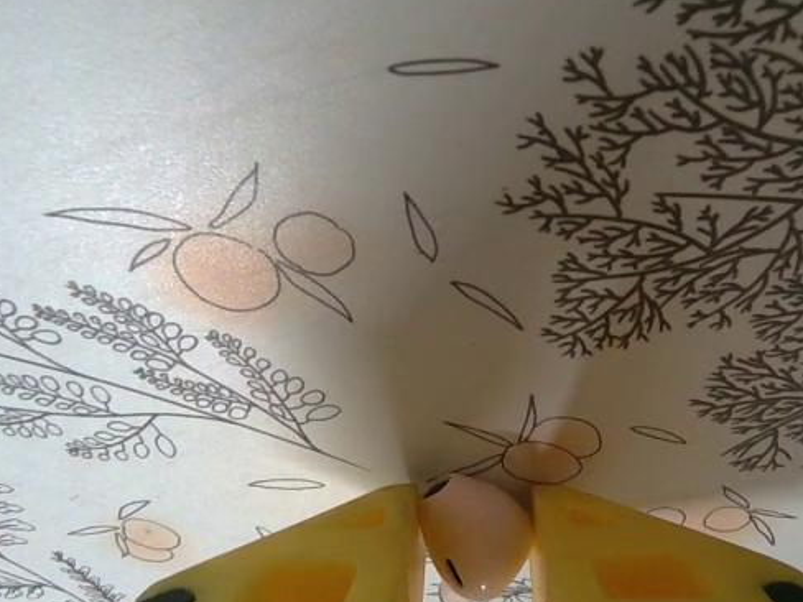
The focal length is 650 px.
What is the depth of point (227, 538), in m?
0.103
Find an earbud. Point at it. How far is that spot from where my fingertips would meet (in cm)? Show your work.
Where the fingertips would meet: at (475, 513), depth ~ 9.3 cm
Earbud: at (474, 525), depth ~ 8.4 cm
Ahead = object depth - fingertip depth = 8.4 - 9.3 = -0.9 cm
Right of the fingertips ~ 0.0 cm
Down from the fingertips ~ -0.2 cm
Straight-line distance = sqrt(ahead**2 + right**2 + down**2) = sqrt((-0.9)**2 + 0.0**2 + (-0.2)**2) = 0.9 cm
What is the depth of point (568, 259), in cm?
6.7
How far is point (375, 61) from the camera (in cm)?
5.5
